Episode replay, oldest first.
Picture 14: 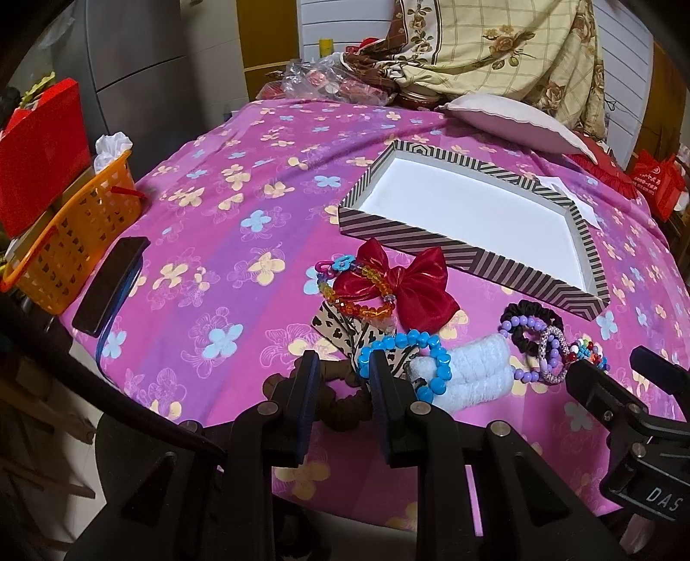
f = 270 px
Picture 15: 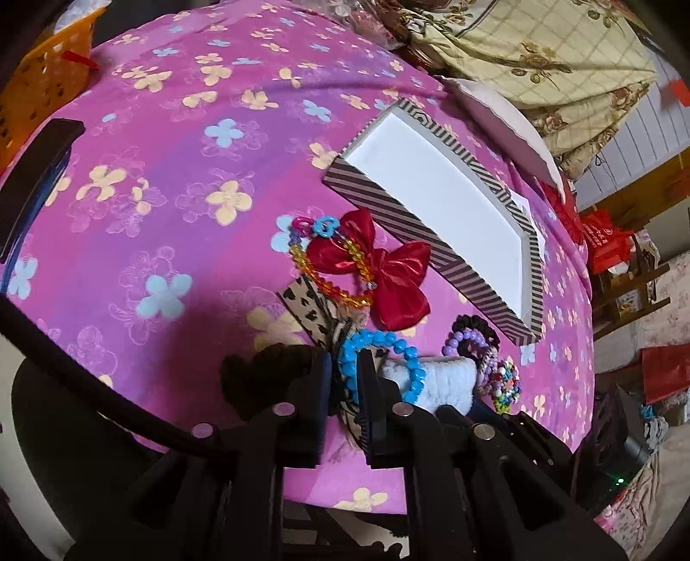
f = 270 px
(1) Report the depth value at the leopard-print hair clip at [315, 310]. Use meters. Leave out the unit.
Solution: 0.175
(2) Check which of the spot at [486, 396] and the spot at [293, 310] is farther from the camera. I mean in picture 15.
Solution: spot at [486, 396]
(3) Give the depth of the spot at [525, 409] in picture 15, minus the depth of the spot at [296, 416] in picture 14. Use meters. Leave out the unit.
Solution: 0.207
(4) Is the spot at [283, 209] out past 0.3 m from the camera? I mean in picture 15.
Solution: No
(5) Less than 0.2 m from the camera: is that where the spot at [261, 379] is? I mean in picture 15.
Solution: Yes
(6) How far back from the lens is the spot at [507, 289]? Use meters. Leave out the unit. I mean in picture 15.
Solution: 0.330
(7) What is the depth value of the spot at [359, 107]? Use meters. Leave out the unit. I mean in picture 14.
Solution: 0.652
